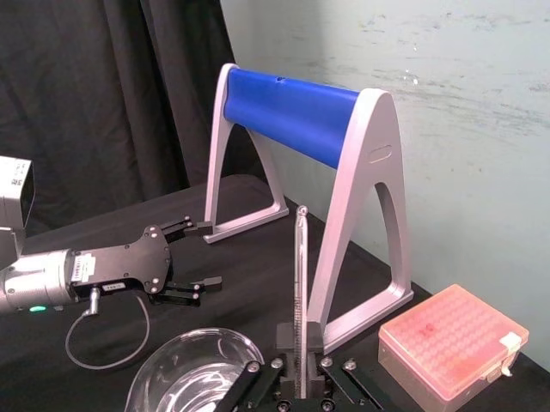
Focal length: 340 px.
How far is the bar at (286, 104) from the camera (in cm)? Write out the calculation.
Actual size ≈ 7.1 cm
Endpoints: (276, 141), (294, 79)
Apparent size = √((294 - 276)² + (141 - 79)²) = 65 px
Distance = focal length · actual size / apparent size = 340 · 7.1 / 65 = 37.1 cm
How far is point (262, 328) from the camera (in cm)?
41.5
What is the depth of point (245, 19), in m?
1.12
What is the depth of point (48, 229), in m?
1.19
